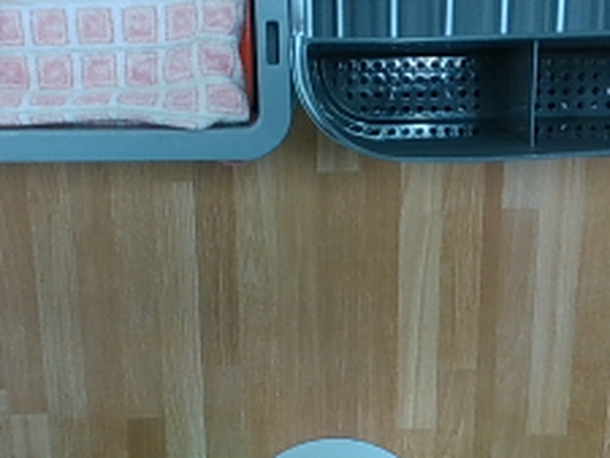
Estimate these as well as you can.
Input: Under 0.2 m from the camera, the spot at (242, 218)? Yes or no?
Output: no
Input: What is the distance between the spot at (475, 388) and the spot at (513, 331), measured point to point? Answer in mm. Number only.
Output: 49
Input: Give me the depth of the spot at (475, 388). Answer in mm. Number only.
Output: 574
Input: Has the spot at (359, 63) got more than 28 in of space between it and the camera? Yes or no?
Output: no
